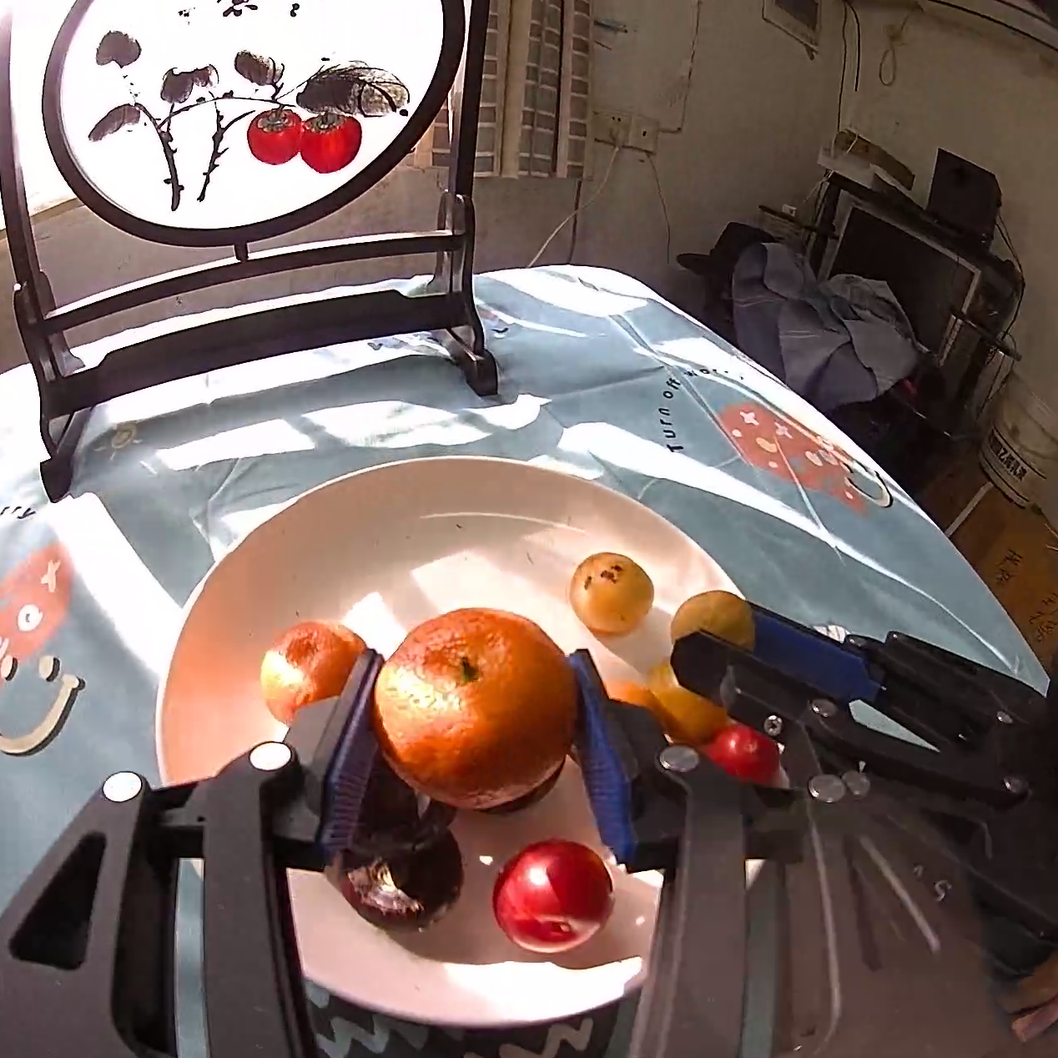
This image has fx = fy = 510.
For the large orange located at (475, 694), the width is 4.1 cm.
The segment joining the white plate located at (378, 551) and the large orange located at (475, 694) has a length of 16.9 cm.
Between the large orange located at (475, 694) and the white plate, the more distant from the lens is the white plate.
